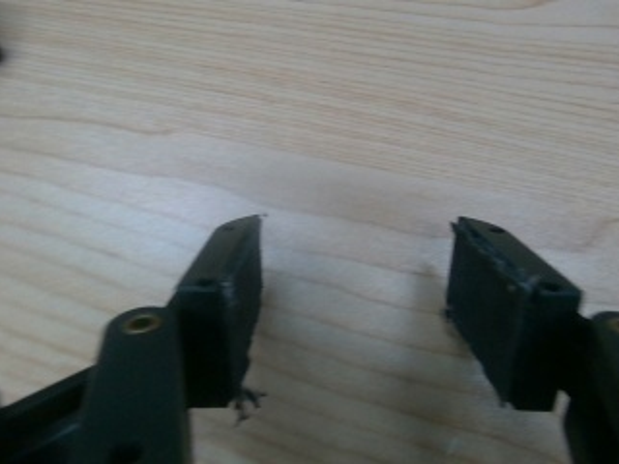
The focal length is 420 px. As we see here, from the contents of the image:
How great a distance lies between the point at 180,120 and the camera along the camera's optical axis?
0.136 metres

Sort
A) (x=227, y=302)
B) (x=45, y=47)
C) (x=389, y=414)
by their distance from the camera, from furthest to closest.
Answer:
1. (x=45, y=47)
2. (x=389, y=414)
3. (x=227, y=302)

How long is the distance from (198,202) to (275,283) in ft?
0.113

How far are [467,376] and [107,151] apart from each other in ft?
0.398

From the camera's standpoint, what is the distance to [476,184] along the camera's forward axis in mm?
123

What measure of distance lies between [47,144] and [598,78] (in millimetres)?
184

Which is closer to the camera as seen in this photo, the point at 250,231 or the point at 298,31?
the point at 250,231

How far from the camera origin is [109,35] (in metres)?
0.155

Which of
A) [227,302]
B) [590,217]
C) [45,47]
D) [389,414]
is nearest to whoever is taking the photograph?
[227,302]

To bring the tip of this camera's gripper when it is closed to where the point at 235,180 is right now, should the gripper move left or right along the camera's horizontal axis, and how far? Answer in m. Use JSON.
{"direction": "left", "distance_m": 0.032}

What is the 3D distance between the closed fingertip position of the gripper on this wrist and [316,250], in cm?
0.9

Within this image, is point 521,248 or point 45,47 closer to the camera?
point 521,248

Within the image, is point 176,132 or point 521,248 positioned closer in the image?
point 521,248

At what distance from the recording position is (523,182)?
12.3 centimetres

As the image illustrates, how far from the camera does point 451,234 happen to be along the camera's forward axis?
4.58 inches

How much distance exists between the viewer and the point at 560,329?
2.63 inches

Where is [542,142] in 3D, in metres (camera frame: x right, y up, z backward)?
(0.073, 0.028, -0.130)

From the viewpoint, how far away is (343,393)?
99mm

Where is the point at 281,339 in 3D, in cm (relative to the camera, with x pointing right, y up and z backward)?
(-0.7, -2.7, -10.5)

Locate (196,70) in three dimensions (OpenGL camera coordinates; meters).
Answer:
(-0.039, 0.056, -0.146)

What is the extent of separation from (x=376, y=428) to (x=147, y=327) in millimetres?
58

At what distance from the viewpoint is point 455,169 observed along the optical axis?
126 mm

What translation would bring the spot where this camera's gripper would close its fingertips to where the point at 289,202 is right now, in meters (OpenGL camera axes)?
(-0.016, 0.015, -0.010)

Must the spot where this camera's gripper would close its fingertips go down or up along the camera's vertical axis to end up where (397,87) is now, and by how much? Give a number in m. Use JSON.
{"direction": "up", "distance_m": 0.055}

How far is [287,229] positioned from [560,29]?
0.419 ft

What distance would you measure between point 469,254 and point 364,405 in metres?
0.043

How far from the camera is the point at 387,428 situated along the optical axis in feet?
0.312
